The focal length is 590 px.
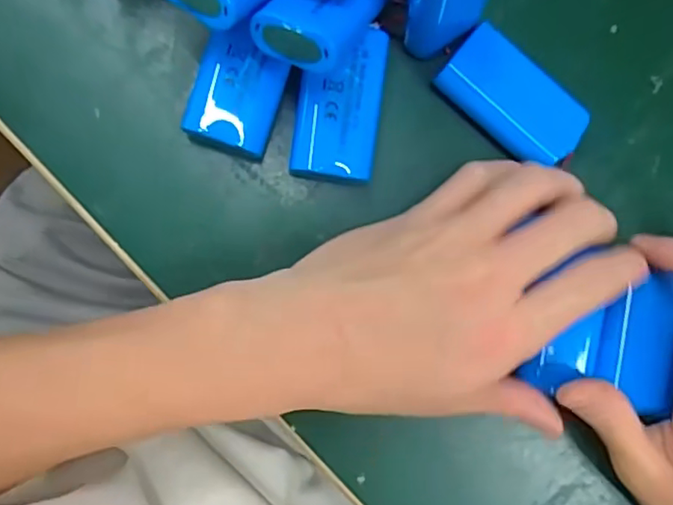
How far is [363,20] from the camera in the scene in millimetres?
254

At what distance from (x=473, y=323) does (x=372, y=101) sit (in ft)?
0.354

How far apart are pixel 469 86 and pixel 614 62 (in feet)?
0.268

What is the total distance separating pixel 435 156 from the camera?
28.4 centimetres

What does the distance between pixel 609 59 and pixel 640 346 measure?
13.9cm

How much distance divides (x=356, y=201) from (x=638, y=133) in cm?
14.3

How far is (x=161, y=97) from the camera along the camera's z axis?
0.905 feet

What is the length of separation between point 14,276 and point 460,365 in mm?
315

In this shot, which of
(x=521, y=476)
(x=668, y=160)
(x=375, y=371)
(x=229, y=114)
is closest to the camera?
(x=375, y=371)

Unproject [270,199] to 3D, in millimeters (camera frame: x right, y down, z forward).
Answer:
(-31, -25, 279)

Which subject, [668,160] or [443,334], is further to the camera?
[668,160]

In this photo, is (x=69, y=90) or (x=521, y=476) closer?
(x=69, y=90)

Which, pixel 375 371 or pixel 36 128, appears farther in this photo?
pixel 36 128

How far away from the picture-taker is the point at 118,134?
0.888 ft

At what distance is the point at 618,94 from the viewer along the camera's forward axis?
11.47 inches

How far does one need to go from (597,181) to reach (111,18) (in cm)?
24.4

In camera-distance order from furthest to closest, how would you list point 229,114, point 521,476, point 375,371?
point 521,476, point 229,114, point 375,371

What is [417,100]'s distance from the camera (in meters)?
0.280

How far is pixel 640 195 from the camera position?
0.962 feet

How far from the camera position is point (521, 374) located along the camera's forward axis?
0.882 feet

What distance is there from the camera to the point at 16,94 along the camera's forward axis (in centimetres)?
26.3

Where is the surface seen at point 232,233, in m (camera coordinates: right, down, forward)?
(-0.049, -0.009, 0.278)

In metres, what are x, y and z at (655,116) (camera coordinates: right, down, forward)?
(0.157, -0.067, 0.292)
